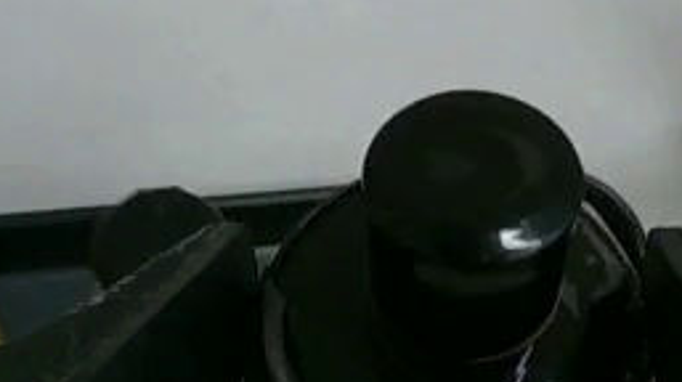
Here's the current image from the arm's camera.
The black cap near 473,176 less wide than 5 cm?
yes

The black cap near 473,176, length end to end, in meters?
0.030 m

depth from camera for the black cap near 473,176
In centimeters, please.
10.9 cm

